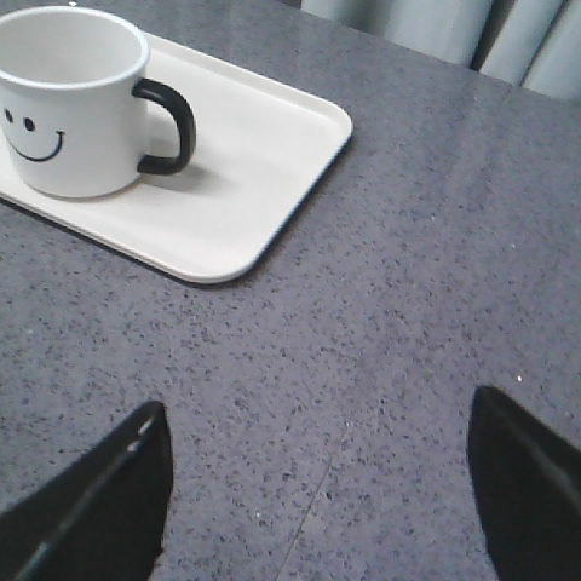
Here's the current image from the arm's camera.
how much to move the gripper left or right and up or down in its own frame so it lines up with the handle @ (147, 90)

left: 10.4 cm, then up: 5.0 cm

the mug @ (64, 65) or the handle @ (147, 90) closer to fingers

the handle

